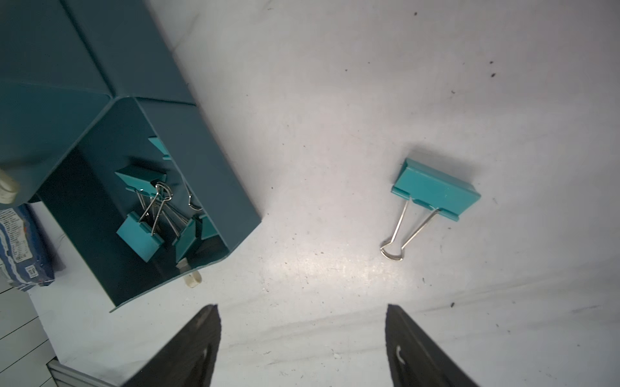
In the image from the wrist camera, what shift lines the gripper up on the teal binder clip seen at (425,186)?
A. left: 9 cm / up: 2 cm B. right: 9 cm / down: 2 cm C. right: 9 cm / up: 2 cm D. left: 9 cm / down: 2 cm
C.

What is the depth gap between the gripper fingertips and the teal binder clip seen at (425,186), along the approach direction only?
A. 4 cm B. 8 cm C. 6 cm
B.

